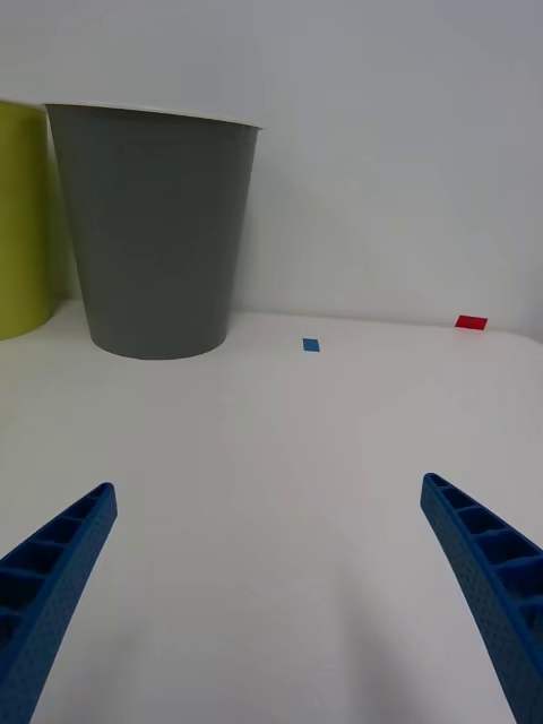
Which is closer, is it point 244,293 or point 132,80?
point 132,80

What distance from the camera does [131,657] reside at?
19.2 cm

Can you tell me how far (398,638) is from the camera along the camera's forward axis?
0.21 meters

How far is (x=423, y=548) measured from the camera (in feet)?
0.87

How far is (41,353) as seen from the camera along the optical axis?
45.8cm

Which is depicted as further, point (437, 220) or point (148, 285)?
point (437, 220)

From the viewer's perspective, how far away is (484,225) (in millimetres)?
585

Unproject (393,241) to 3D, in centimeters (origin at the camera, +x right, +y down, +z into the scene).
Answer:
(16.9, -16.6, 59.3)

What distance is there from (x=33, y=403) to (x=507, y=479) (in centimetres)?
38.3

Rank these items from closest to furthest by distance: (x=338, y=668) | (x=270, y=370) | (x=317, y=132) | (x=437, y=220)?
(x=338, y=668), (x=270, y=370), (x=317, y=132), (x=437, y=220)

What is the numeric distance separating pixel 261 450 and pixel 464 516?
0.721 feet

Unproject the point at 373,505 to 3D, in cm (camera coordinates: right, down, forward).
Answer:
(7.1, 9.3, 29.5)

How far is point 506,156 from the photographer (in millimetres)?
543

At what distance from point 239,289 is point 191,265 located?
0.19 m

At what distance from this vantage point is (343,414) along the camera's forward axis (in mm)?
398

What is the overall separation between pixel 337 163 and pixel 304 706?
0.54 m

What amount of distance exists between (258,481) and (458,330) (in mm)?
459

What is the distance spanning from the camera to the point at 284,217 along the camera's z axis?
576 mm

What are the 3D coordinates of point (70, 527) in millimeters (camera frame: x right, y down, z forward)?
(-57, 47, 129)

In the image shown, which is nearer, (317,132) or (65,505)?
(65,505)

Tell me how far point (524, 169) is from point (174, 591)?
61.1 cm

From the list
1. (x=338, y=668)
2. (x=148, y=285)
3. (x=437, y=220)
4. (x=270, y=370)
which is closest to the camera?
(x=338, y=668)

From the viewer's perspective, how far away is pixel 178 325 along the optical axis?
457 millimetres
